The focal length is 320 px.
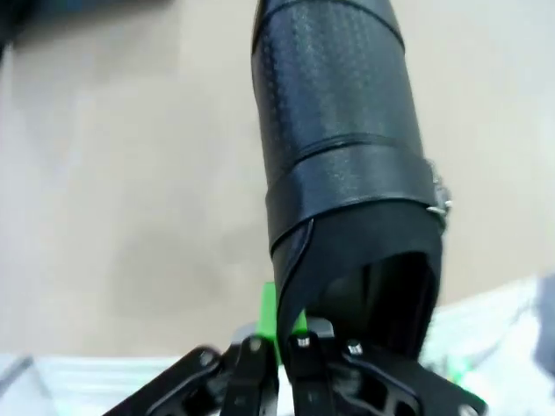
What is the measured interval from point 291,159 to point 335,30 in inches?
2.17

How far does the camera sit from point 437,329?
496 millimetres

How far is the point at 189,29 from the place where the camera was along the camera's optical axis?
0.273m

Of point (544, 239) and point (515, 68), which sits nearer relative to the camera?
point (515, 68)

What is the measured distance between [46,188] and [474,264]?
0.511 metres

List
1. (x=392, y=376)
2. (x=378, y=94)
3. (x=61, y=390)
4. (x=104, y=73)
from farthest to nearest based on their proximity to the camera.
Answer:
(x=61, y=390)
(x=104, y=73)
(x=378, y=94)
(x=392, y=376)

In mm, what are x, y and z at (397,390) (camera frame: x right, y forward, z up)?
(35, 79, -54)

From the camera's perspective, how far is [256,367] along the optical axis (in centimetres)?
9.4

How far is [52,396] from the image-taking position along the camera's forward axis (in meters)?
0.484

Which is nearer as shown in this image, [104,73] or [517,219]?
[104,73]

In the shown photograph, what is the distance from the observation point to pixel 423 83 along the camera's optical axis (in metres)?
0.296

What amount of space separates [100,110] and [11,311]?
30.6 cm

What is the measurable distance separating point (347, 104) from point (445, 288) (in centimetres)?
32.1

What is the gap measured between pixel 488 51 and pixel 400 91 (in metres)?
0.309

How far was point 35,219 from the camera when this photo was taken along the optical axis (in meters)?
0.297

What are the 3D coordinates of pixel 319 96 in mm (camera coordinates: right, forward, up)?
(15, 107, 39)

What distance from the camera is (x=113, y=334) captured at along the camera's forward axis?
32.5 centimetres

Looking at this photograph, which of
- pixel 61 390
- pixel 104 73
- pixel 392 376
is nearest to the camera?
pixel 392 376

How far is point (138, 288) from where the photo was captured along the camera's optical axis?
1.040ft

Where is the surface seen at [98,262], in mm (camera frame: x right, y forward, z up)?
(-196, 310, -60)

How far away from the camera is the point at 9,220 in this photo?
294 millimetres

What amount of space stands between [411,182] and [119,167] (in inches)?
11.21

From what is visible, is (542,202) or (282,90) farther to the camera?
(542,202)
